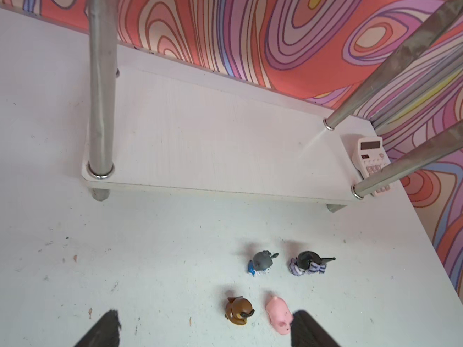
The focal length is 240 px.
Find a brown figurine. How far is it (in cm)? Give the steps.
Pixel: (237, 308)
Opposite edges: (225, 308), (253, 313)
Size in pixels = sqrt((253 - 225)**2 + (313 - 308)**2) = 28 px
Real size ~ 3.7 cm
Distance = focal length * real size / size in pixels = 240 * 3.7 / 28 = 31.7 cm
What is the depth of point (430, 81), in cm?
68.5
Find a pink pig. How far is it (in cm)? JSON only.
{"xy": [280, 316], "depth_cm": 33.7}
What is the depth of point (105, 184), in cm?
28.3
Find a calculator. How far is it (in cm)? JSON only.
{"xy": [370, 158], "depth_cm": 63.4}
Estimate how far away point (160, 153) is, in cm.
32.9
